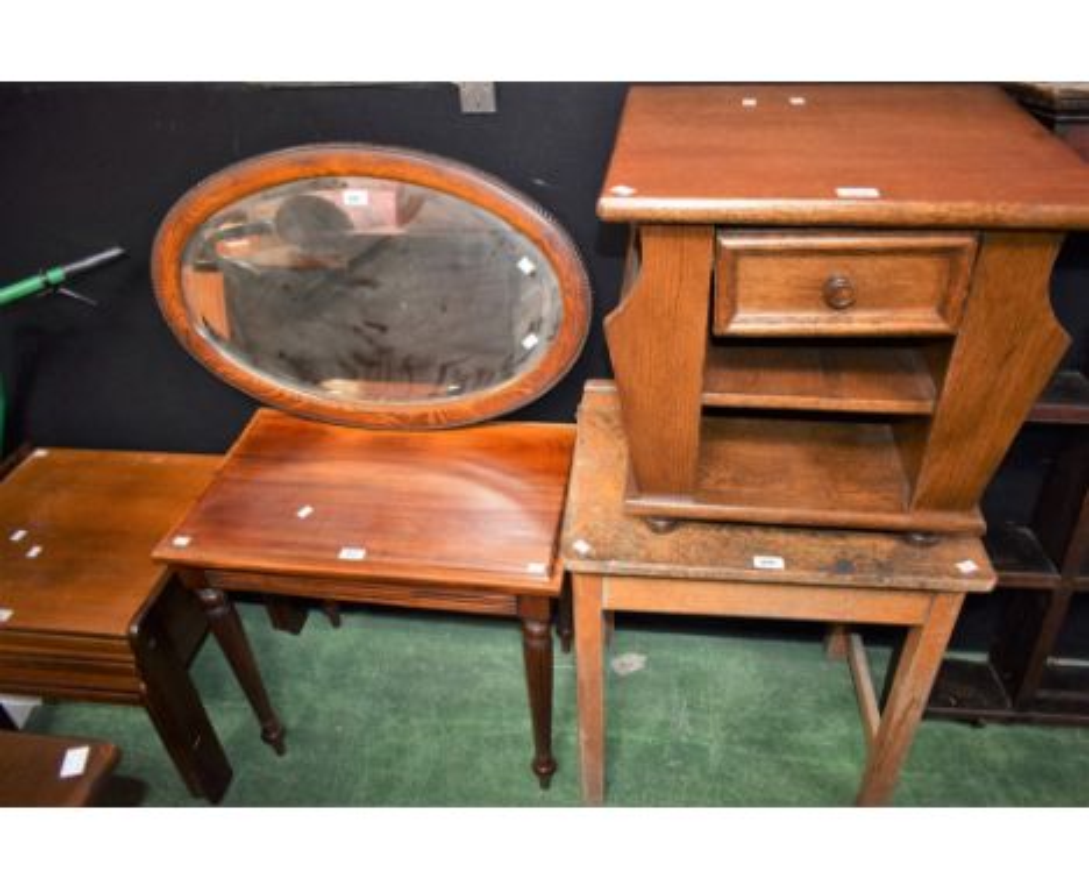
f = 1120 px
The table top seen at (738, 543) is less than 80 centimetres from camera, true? no
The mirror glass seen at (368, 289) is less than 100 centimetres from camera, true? no
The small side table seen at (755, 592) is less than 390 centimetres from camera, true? yes
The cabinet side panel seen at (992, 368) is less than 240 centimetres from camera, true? yes
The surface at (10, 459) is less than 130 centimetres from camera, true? no
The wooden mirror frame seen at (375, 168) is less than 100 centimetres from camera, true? no
